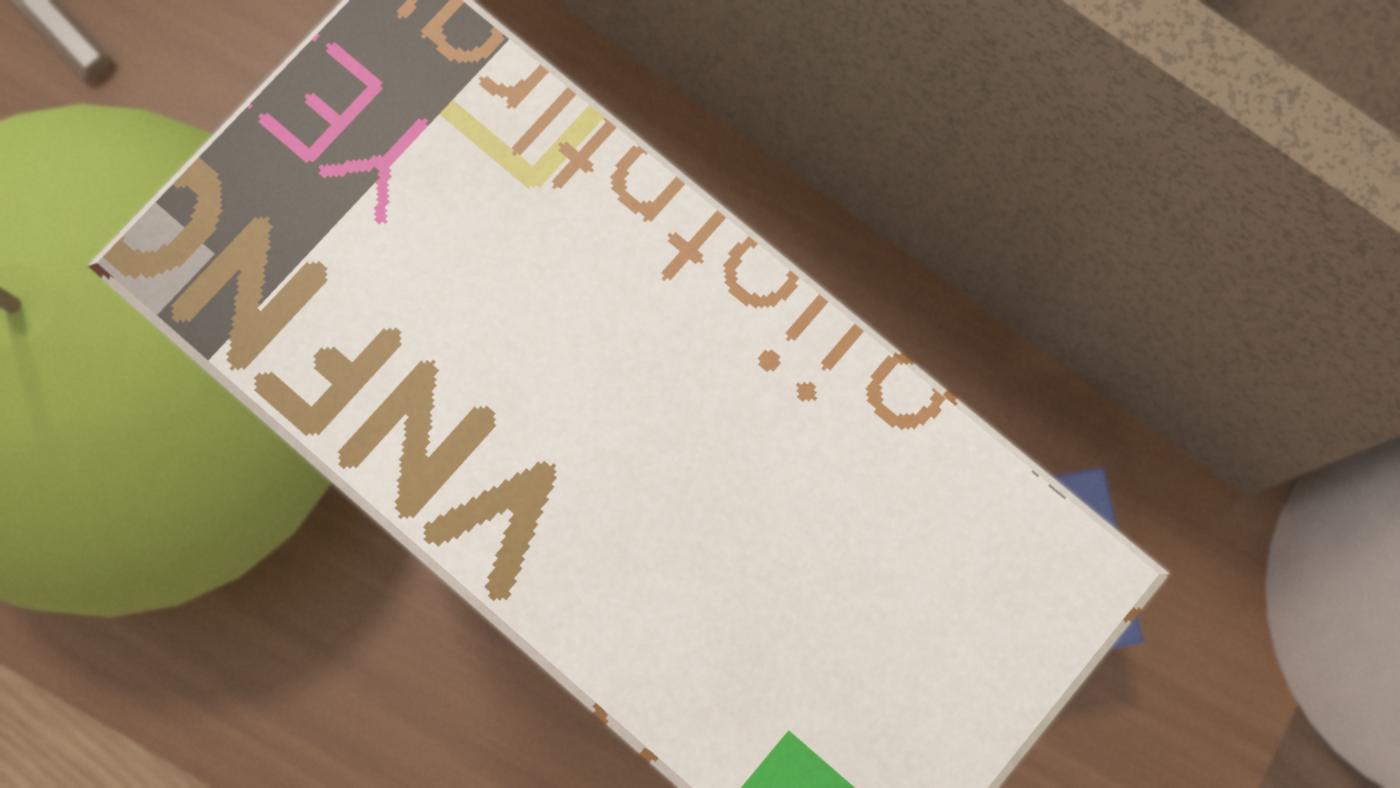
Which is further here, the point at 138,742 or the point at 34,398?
the point at 138,742

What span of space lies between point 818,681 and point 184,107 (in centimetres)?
23.0

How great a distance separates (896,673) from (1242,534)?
0.190 meters

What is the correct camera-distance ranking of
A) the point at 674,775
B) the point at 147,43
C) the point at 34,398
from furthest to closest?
the point at 147,43 > the point at 34,398 > the point at 674,775

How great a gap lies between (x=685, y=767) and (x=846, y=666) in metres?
0.016

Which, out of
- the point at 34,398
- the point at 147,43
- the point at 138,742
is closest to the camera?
the point at 34,398

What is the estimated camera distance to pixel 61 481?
237mm

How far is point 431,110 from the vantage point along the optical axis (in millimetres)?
146

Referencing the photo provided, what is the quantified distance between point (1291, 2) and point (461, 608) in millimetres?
198

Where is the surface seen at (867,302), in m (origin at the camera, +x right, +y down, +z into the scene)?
(0.032, -0.017, 0.315)

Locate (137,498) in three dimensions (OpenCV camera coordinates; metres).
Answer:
(-0.082, 0.015, 0.242)

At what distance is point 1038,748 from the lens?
299mm

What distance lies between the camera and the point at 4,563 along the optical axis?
0.246 metres

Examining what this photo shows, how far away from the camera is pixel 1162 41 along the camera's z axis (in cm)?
19.8

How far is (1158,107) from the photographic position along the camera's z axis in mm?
205

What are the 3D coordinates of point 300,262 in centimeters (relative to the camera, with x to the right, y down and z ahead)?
(-3.5, -1.1, 14.3)

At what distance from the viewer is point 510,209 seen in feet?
0.473

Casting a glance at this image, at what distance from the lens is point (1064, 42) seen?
0.207 meters

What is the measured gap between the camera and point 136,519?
24.3 centimetres

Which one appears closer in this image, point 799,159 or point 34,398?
point 34,398

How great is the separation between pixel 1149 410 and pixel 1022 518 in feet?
0.565

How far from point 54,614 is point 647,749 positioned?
0.203 meters
